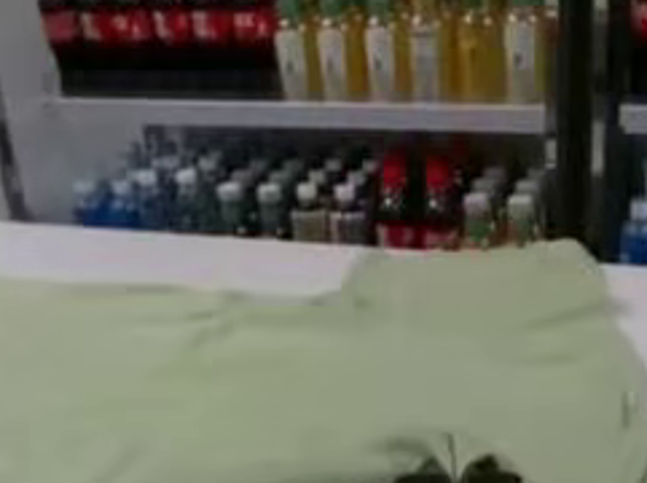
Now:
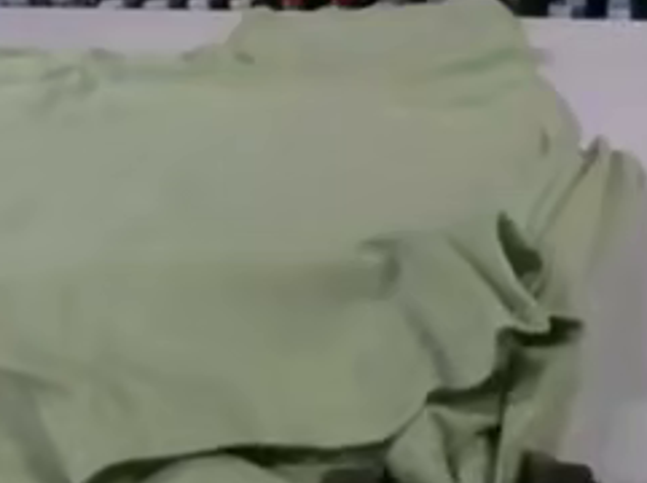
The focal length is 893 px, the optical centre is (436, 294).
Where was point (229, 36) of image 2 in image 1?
[346, 278]
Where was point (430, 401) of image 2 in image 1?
out of view
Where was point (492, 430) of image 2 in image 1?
out of view
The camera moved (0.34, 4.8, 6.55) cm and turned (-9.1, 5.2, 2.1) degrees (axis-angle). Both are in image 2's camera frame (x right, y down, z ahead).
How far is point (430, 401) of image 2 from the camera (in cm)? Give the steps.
Match in image 1: out of view, so can't triangulate
Estimated depth ≈ 26.3 cm
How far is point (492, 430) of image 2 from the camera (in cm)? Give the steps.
Match in image 1: out of view, so can't triangulate
Estimated depth ≈ 26.3 cm
